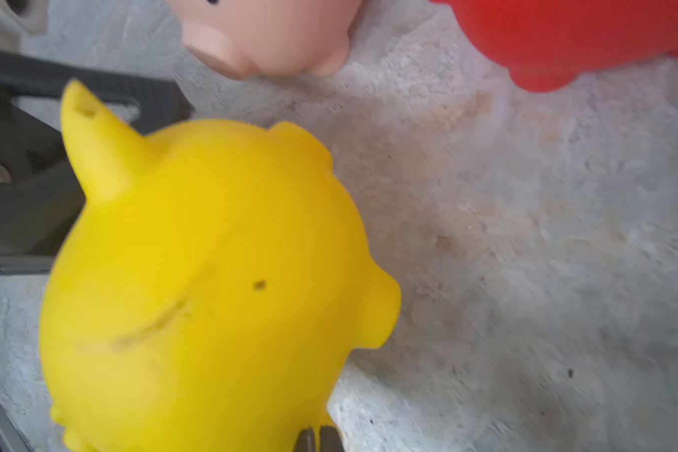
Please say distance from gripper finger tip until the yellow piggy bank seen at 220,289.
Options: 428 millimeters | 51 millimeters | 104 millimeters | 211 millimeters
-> 51 millimeters
